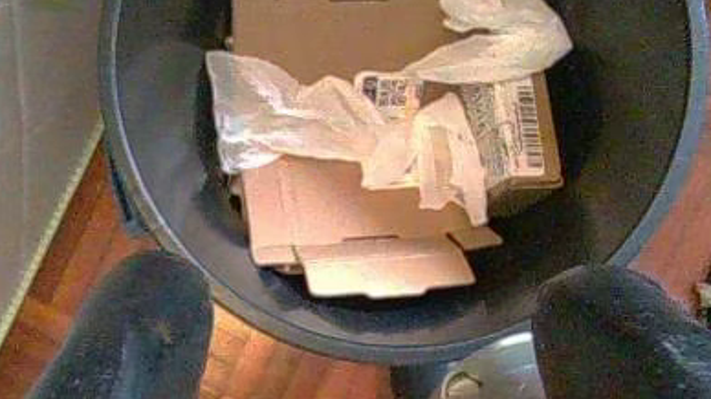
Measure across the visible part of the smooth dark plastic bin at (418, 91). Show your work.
Real size ≈ 29.3 cm
Edges: (103, 91), (708, 91)
Size in pixels = 708 − 103 = 605 px
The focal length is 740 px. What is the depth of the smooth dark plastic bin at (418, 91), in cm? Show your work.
Distance from the camera = focal length × real size / size in pixels = 740 × 29.3 / 605 = 35.8 cm
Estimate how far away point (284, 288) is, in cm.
43.1
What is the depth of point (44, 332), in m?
0.66
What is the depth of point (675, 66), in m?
0.36
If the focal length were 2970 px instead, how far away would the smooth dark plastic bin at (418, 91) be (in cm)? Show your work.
Distance from the camera = focal length × real size / size in pixels = 2970 × 29.3 / 605 = 143.8 cm
